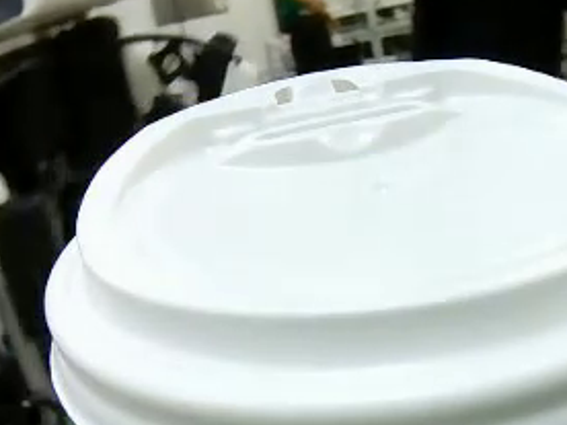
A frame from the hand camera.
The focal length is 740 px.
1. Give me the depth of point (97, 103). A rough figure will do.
The distance between the lens and point (97, 103) is 0.33 meters.
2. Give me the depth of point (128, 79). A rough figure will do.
The distance between the lens and point (128, 79) is 0.34 meters.
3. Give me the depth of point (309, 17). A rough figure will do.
The distance between the lens and point (309, 17) is 4.45 meters.
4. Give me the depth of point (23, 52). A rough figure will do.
The distance between the lens and point (23, 52) is 0.31 meters.
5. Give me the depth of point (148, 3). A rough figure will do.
The distance between the lens and point (148, 3) is 6.13 meters.
